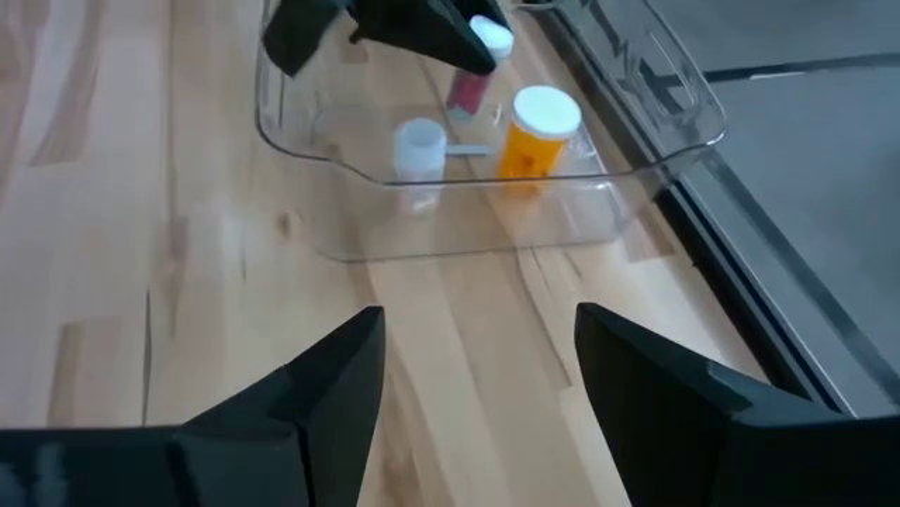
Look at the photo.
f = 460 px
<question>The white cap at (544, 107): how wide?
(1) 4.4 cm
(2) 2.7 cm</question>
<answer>1</answer>
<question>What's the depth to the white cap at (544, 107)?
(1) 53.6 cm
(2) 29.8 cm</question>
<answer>2</answer>
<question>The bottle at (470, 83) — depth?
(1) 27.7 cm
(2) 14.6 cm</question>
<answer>1</answer>
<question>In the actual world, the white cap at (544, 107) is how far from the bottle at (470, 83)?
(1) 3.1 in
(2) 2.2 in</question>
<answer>2</answer>
